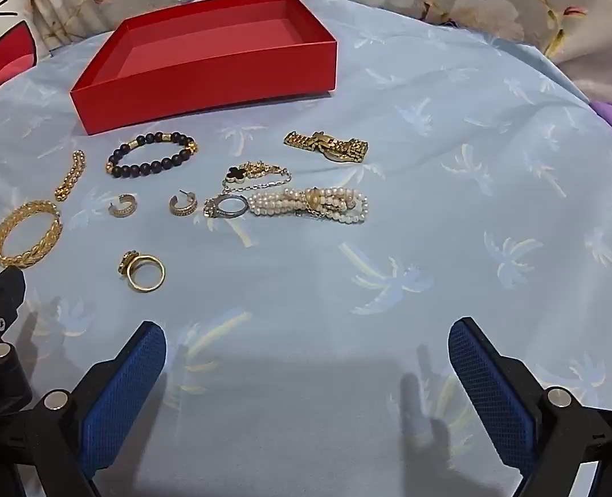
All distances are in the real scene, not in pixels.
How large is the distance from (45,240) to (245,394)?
0.523 feet

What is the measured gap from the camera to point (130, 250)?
183 millimetres

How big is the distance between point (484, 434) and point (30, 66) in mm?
750

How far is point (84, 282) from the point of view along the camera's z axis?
166mm

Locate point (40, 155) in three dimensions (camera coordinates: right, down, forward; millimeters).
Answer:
(-250, -84, 254)

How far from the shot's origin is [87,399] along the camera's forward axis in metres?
0.068

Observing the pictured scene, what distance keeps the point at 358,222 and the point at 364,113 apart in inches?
5.51

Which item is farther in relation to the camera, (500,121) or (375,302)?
(500,121)

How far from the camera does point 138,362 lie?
92mm

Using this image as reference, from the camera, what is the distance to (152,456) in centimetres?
11.1

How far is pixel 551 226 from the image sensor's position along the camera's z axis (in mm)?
207

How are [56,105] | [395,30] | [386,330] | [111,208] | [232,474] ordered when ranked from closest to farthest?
[232,474] < [386,330] < [111,208] < [56,105] < [395,30]

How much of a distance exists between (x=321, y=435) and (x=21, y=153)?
0.359 metres

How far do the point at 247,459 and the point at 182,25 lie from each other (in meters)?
0.515

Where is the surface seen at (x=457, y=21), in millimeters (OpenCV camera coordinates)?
(241, -355, 436)

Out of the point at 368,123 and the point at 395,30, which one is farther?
the point at 395,30

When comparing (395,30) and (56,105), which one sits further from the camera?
(395,30)

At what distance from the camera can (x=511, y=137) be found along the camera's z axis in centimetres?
27.1

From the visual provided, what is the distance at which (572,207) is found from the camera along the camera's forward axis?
223 mm

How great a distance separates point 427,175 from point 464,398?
0.157 metres

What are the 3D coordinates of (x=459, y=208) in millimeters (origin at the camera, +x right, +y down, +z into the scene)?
(100, -25, 213)

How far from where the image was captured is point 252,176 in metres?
0.230

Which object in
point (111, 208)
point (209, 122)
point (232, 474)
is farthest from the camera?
point (209, 122)
